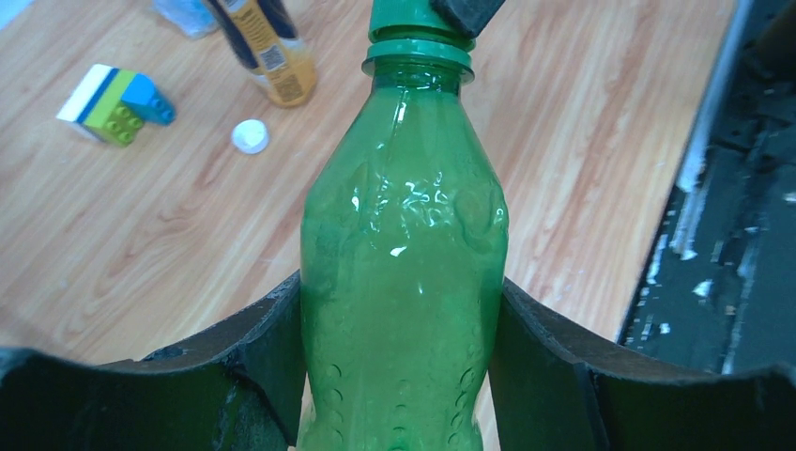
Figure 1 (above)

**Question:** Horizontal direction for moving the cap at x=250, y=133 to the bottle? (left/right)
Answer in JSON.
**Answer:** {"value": "right"}

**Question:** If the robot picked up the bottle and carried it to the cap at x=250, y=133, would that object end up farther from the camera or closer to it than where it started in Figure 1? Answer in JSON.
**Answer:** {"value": "farther"}

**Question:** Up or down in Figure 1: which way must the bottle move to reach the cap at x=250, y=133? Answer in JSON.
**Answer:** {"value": "up"}

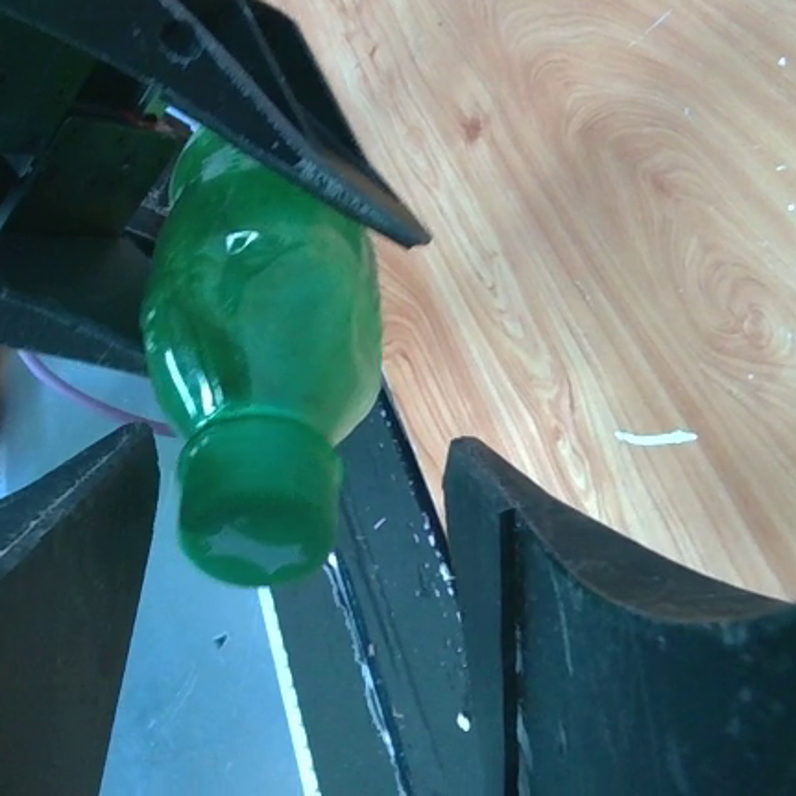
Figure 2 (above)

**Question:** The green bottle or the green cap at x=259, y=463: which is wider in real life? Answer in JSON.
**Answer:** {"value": "green bottle"}

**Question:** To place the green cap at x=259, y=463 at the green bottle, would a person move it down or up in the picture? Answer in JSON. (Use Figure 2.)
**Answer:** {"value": "up"}

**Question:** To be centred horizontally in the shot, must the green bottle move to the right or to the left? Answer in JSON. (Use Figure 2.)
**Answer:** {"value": "right"}

